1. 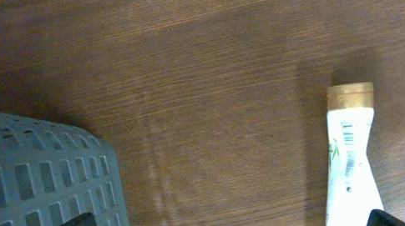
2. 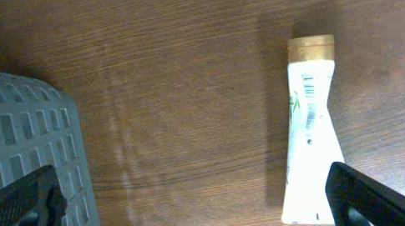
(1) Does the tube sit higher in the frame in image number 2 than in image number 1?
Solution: yes
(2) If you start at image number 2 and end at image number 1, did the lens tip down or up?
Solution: up
